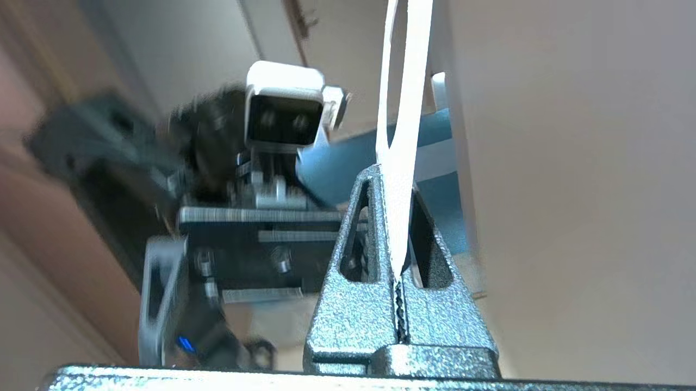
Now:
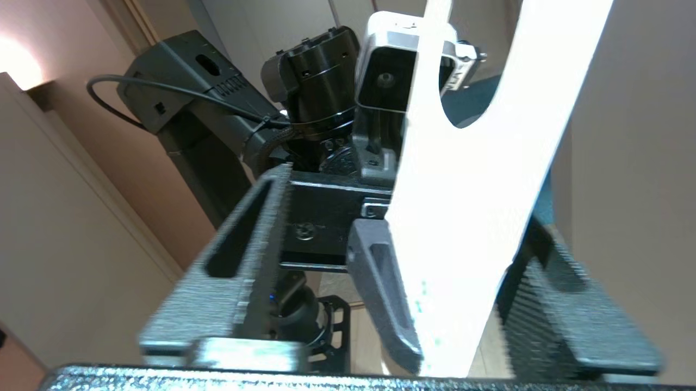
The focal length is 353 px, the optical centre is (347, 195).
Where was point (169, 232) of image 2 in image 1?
[80, 288]
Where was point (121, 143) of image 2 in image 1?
[21, 193]
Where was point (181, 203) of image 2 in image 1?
[95, 255]
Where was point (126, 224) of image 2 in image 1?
[25, 282]
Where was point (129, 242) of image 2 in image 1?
[27, 303]
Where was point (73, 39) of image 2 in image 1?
out of view
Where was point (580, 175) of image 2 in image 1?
[482, 209]
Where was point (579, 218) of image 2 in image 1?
[485, 247]
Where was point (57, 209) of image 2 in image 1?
out of view
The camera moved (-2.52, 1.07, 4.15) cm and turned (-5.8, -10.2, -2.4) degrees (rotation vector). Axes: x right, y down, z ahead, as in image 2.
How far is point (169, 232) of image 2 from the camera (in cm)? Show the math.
Match in image 1: (80, 288)
Lens distortion: small
Corrected for the turn = (80, 288) rotated by (5.8, 10.2, 2.4) degrees = (169, 234)
Disparity in y = 234 - 232 = 2 px, too small to triangulate
Estimated depth ≈ 110.5 cm
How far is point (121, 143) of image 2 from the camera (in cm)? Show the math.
Match in image 1: (21, 193)
Lens distortion: small
Corrected for the turn = (21, 193) rotated by (5.8, 10.2, 2.4) degrees = (121, 149)
Disparity in y = 149 - 143 = 6 px, too small to triangulate
Estimated depth ≈ 94.6 cm
